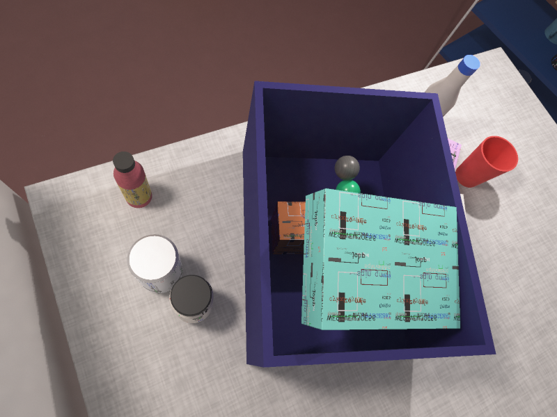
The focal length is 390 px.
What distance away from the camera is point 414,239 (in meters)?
0.531

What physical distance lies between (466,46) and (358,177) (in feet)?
3.661

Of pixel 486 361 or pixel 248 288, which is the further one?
pixel 486 361

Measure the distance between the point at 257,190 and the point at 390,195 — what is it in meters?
0.351

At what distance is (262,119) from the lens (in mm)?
569

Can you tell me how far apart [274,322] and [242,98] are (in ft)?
3.624

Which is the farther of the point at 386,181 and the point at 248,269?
the point at 386,181

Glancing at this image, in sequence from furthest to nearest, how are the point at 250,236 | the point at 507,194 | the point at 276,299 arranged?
the point at 507,194 > the point at 276,299 > the point at 250,236

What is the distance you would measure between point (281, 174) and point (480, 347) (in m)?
0.453

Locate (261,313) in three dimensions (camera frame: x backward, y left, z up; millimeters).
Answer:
(-477, 21, -128)

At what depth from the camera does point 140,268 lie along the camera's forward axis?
0.574 m

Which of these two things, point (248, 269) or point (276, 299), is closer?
point (248, 269)

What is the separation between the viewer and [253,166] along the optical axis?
1.917 feet

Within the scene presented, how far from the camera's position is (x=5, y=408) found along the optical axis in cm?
42.8

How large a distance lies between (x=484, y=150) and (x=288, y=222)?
0.463 meters

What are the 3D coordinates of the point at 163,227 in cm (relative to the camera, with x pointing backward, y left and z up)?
(-71.2, 20.9, -3.5)

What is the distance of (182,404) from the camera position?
0.619m

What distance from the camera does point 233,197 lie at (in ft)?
2.477

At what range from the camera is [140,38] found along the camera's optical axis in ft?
5.228

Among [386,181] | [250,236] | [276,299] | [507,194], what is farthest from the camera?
[507,194]

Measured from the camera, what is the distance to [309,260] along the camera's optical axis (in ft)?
1.660

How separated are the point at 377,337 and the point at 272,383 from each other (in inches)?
7.95

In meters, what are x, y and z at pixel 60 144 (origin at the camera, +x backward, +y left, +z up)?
(-1.381, 0.766, 0.226)
